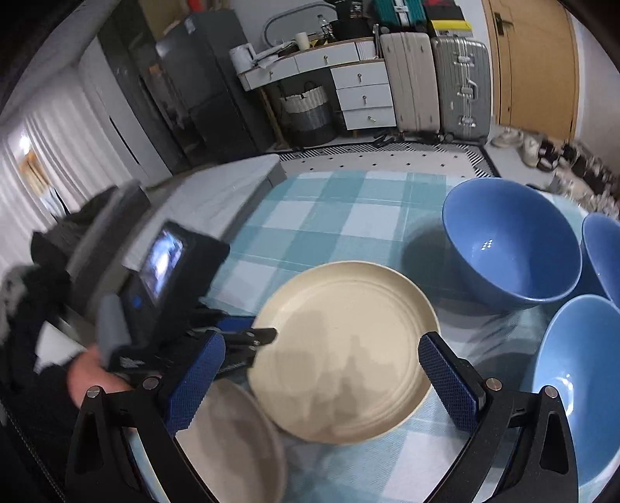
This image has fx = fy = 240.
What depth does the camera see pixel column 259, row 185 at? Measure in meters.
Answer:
About 0.715 m from the camera.
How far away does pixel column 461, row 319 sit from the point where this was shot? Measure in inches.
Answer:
8.5 in, roughly.
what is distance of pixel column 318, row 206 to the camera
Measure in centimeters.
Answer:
Depth: 39.2 cm.
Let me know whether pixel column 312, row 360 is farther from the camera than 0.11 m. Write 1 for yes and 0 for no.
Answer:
1
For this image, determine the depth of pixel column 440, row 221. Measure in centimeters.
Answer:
It's about 30.2 cm away.
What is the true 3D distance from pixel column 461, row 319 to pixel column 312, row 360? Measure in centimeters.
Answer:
Just about 16.3 cm.
